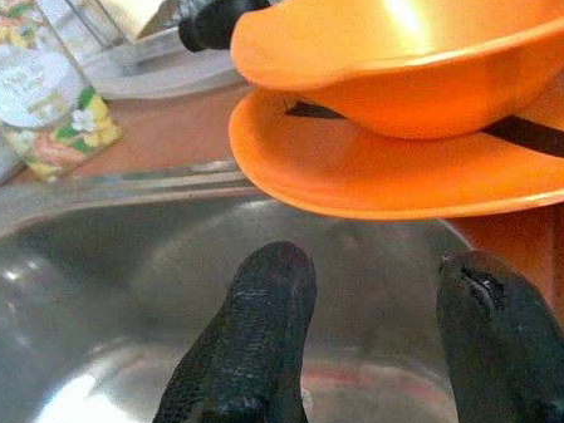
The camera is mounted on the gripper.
Estimate depth: pixel column 278, row 262.

around 0.087 metres

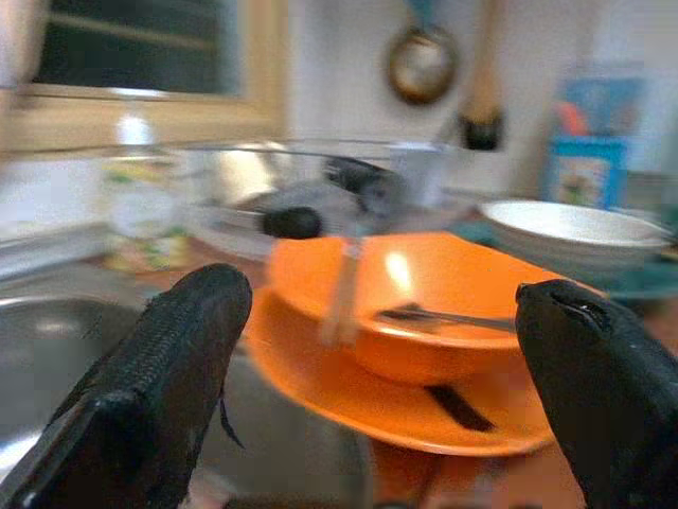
Estimate depth: pixel column 598, row 393.

around 0.070 metres

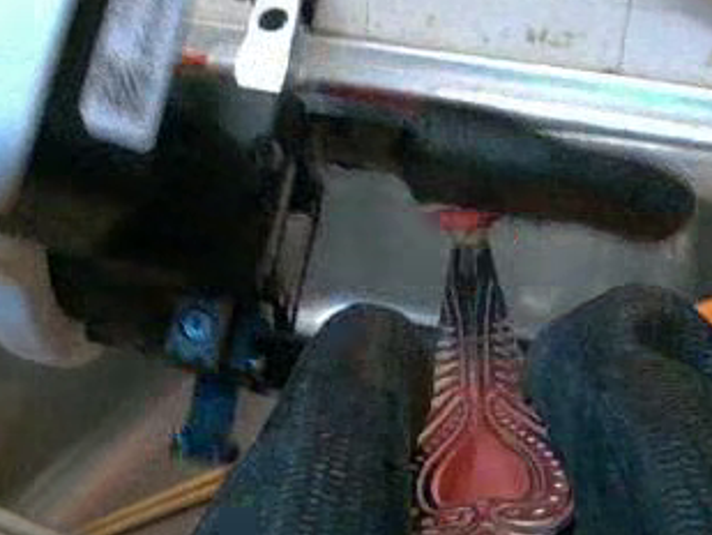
Estimate depth: pixel column 88, row 220.

around 0.123 metres

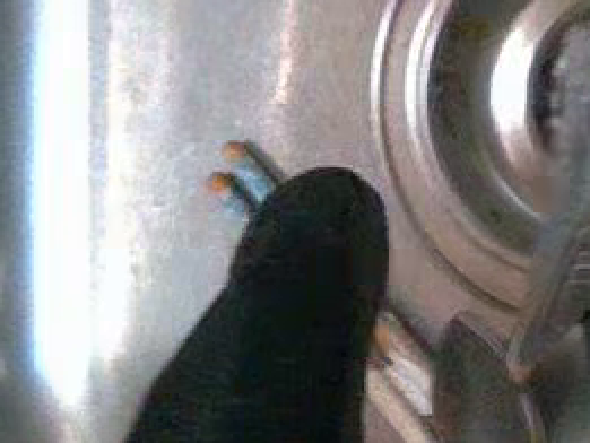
Estimate depth: pixel column 353, row 148.

around 0.247 metres

